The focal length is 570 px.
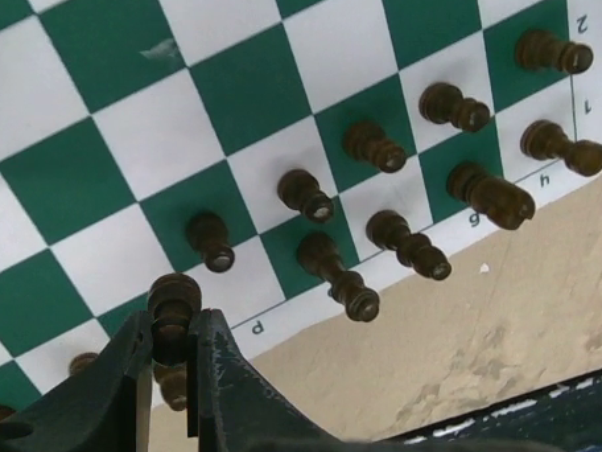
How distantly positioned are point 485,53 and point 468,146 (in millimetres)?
38

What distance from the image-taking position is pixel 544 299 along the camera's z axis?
31.9cm

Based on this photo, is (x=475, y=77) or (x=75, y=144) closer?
(x=75, y=144)

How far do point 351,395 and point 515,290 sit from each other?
99 millimetres

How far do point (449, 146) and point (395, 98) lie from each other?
0.036 m

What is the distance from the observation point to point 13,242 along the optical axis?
194mm

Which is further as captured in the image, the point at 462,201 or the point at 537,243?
the point at 537,243

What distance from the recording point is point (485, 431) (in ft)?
1.134

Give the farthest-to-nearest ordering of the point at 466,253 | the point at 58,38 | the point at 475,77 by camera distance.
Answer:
the point at 466,253
the point at 475,77
the point at 58,38

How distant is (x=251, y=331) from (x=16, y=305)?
0.100 meters

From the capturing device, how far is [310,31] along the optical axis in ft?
0.670

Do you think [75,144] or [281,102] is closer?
[75,144]

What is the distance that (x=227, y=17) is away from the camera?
0.190 metres

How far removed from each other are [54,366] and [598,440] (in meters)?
0.343

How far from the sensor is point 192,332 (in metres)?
0.137

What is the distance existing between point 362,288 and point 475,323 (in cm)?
12.1

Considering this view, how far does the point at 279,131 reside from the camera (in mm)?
216

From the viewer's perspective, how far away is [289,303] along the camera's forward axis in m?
0.254

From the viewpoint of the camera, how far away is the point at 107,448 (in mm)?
69

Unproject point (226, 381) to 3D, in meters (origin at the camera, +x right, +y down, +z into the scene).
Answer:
(-0.013, 0.027, 0.097)

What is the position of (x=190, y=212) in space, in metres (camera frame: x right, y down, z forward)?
(-0.043, -0.005, 0.216)

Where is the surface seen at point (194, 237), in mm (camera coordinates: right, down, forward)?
(-41, 4, 213)

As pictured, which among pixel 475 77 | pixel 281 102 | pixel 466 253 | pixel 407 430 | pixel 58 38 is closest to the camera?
pixel 58 38
